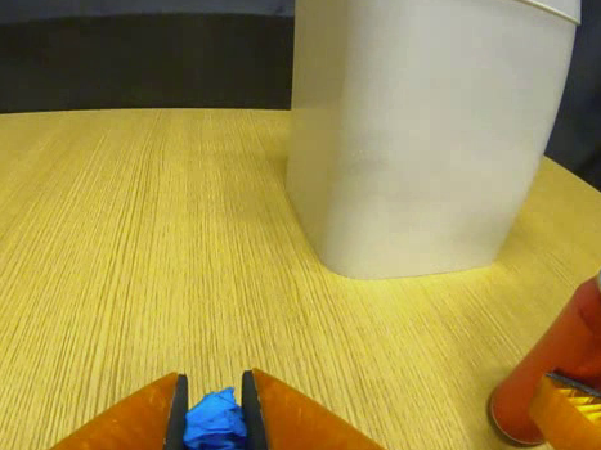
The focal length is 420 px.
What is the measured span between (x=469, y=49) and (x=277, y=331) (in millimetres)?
215

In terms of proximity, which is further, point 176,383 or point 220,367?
point 220,367

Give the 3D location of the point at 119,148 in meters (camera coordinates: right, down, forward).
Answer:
(-0.210, -0.103, 0.441)

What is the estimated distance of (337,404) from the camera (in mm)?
197

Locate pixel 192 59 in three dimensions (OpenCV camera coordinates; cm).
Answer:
(-15.6, -28.7, 56.5)

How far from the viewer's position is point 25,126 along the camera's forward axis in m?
0.477

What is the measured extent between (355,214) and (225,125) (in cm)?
34.5

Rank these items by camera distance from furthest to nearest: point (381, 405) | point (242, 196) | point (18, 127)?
point (18, 127)
point (242, 196)
point (381, 405)

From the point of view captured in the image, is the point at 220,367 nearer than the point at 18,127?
Yes

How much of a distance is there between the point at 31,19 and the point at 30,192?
37.0cm

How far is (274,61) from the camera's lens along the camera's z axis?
23.32 inches

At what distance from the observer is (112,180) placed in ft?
1.233

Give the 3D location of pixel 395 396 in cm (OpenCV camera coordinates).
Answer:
(5.6, 10.6, 20.5)

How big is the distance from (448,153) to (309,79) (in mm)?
120

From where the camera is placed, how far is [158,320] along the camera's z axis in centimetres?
23.3

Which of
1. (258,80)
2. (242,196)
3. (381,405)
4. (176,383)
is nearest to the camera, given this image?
(176,383)

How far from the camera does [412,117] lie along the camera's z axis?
0.219 meters

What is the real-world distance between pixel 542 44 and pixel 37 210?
413mm

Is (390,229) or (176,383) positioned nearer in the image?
(176,383)

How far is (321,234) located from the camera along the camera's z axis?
29.4cm

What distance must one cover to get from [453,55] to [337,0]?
75 millimetres

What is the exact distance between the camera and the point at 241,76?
59.7 centimetres

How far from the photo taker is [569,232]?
0.400m
